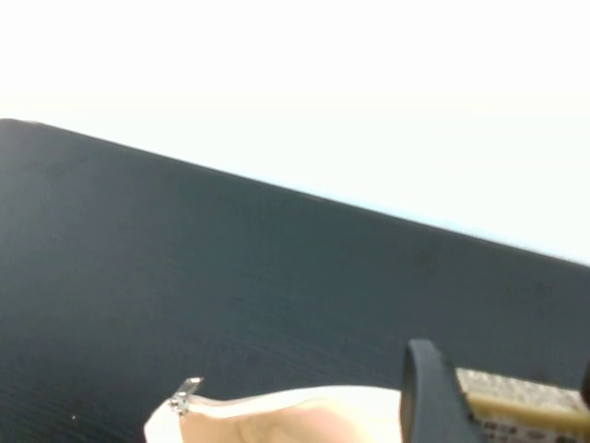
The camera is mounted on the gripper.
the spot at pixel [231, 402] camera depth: 327 mm
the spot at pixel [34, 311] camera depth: 394 mm
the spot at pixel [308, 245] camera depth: 403 mm
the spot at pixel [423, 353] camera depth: 108 mm
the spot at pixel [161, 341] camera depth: 363 mm
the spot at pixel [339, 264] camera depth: 387 mm
